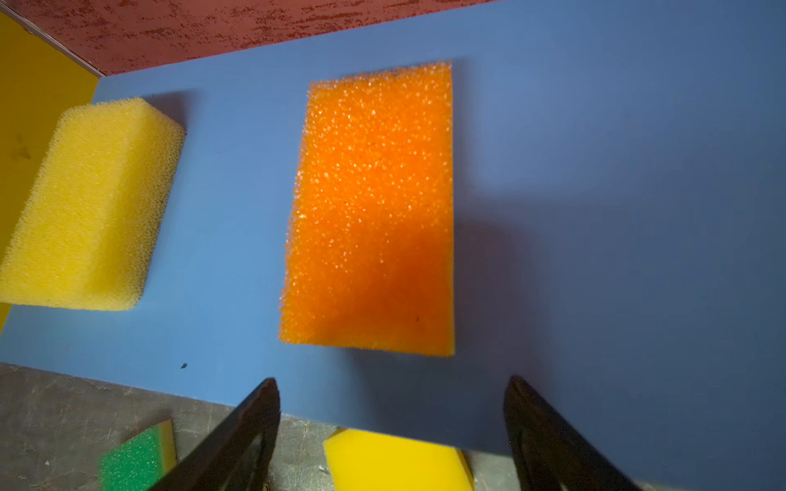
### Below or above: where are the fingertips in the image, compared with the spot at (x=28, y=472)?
above

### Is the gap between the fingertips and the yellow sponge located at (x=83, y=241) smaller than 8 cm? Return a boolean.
false

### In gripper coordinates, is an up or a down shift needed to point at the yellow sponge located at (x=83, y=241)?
up

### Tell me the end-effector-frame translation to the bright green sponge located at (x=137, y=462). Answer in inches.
left 9.5, down 8.2, forward 3.3

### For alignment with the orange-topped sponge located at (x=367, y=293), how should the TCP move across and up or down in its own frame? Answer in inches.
left 0.4, up 0.9

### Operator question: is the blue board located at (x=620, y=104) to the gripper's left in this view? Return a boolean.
false

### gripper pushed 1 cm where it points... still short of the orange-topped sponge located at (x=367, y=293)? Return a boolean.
true

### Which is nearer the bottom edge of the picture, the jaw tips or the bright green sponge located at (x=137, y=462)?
the bright green sponge located at (x=137, y=462)

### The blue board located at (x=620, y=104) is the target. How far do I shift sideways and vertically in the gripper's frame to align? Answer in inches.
right 3.9, up 3.3

